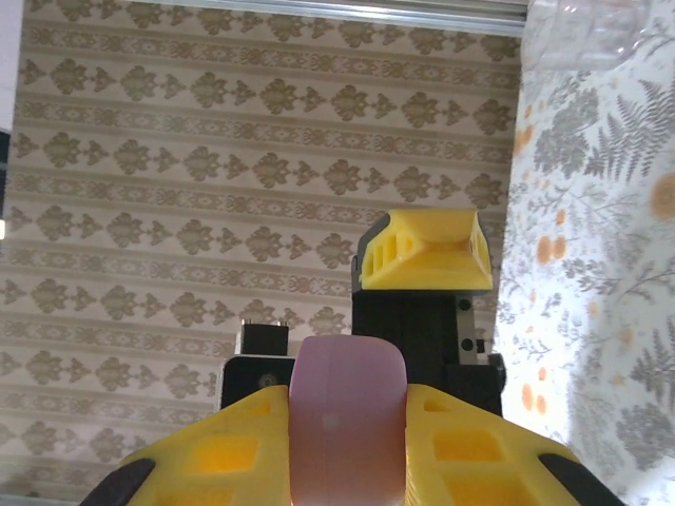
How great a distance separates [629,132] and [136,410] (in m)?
0.902

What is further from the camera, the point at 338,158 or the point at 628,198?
the point at 338,158

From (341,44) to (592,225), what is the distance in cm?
56.8

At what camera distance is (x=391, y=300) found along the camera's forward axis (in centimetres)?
20.4

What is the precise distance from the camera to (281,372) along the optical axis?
0.185 metres

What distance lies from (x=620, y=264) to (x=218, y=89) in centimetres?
71.9

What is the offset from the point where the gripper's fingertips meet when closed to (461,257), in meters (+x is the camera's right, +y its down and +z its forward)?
(0.040, -0.034, 0.047)

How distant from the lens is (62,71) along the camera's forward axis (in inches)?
31.05

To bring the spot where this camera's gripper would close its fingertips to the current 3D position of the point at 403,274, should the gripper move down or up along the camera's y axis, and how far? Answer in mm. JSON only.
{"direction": "up", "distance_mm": 27}

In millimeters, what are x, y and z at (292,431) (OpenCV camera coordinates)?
(-9, 35, 81)

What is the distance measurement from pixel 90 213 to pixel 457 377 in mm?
823

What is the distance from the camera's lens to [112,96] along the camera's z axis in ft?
2.590

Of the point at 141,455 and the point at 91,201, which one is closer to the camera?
the point at 141,455

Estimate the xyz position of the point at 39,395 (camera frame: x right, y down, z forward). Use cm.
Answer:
(-59.3, 28.2, 80.2)

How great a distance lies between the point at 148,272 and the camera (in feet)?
2.609

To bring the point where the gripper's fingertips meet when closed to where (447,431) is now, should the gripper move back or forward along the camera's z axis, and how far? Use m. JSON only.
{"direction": "back", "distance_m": 0.023}

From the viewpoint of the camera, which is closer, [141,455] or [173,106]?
[141,455]

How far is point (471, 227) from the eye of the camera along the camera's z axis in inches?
5.38

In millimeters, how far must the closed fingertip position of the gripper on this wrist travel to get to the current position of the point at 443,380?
111

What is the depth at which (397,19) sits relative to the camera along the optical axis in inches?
30.34

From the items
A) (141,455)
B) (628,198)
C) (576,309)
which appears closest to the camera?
(141,455)

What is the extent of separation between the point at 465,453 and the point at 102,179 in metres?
0.885

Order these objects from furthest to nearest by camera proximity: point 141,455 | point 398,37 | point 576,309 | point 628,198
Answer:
1. point 398,37
2. point 576,309
3. point 628,198
4. point 141,455

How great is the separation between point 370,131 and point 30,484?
96.5 centimetres

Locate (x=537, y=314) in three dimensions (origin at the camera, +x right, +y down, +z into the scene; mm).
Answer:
(269, 85, 561)

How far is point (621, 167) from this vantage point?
0.410 m

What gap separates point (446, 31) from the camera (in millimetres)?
779
